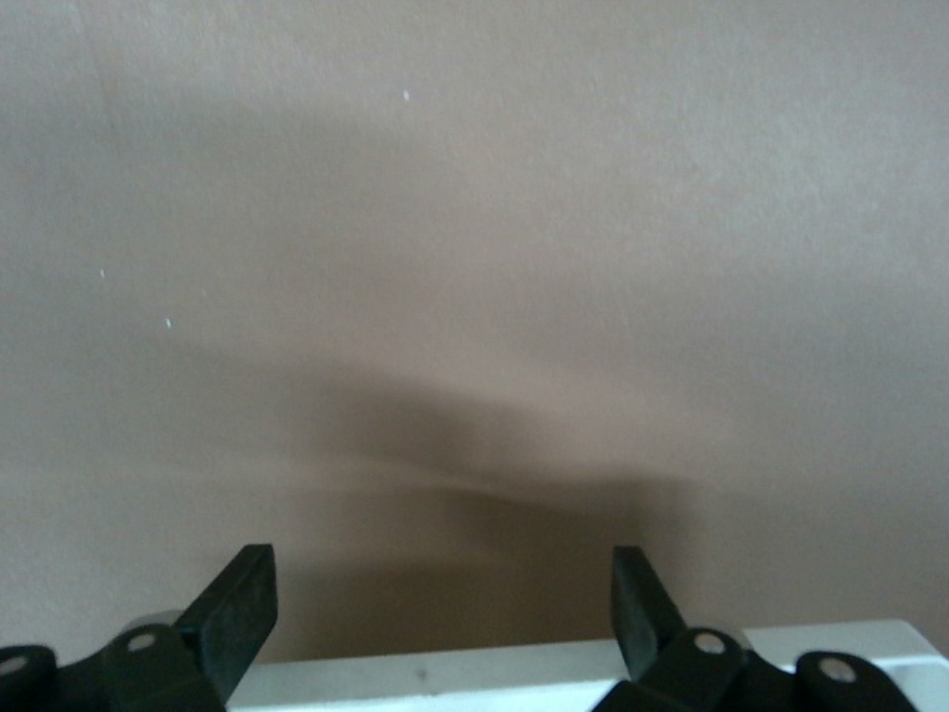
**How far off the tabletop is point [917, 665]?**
7.7 centimetres

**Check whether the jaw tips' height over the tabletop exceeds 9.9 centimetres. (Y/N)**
N

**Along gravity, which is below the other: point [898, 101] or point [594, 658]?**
Point [898, 101]

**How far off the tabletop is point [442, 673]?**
8.2 centimetres

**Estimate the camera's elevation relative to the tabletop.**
18.8 centimetres

